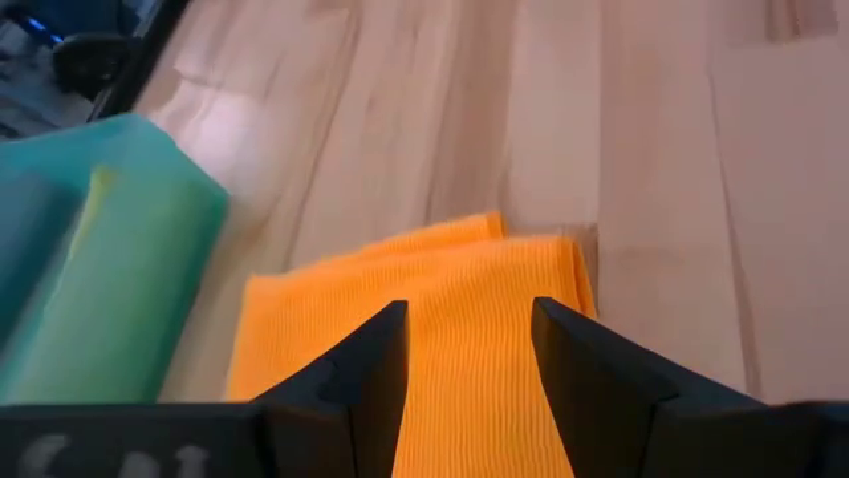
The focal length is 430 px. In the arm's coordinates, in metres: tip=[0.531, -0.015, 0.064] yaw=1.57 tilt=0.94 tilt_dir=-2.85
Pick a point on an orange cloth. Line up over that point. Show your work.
Orange cloth: at (470, 276)
Where the gripper would land: (519, 374)
Offset right in the image ~ -0.015 m
Offset up in the image ~ 0.039 m
Image right, in the arm's axes = (cos(yaw), sin(yaw)) = (cos(1.57), sin(1.57)) = (0.001, 1.000)
Image up, in the arm's axes = (-sin(yaw), cos(yaw)) = (-1.000, 0.001)
Move = offset right * image right + offset up * image up = -0.015 * (0.001, 1.000) + 0.039 * (-1.000, 0.001) = (-0.039, -0.015) m
Goal = tip + move = (0.531, -0.015) + (-0.039, -0.015) = (0.492, -0.030) m
Length of the move = sqrt((-0.039)**2 + (-0.015)**2) = 0.042 m
Already lined up (within 0.02 m)? 0.042 >= 0.02, so no
